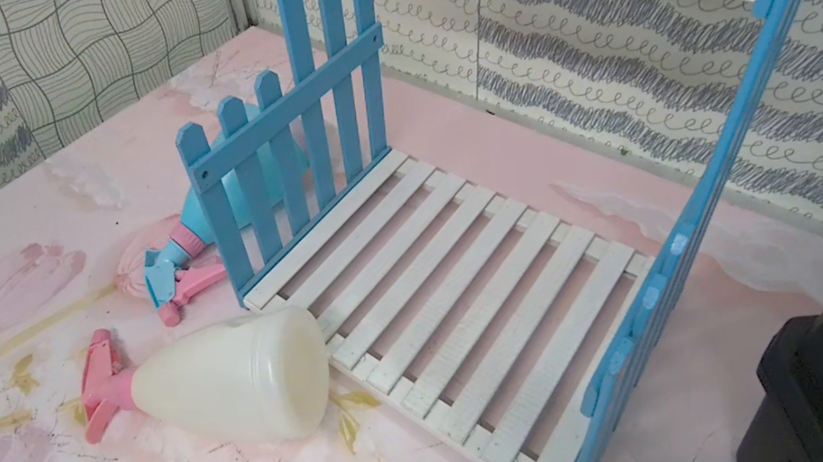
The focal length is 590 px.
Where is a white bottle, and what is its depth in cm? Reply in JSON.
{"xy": [239, 383], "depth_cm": 36.8}
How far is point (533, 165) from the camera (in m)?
0.58
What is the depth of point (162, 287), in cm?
50.9
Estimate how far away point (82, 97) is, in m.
0.75
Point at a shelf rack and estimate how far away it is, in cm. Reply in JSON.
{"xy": [420, 291], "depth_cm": 48.0}
